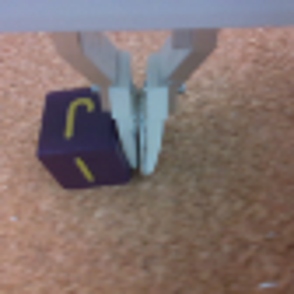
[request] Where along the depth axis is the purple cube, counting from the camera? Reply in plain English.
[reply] The purple cube sits about 0.211 m away.
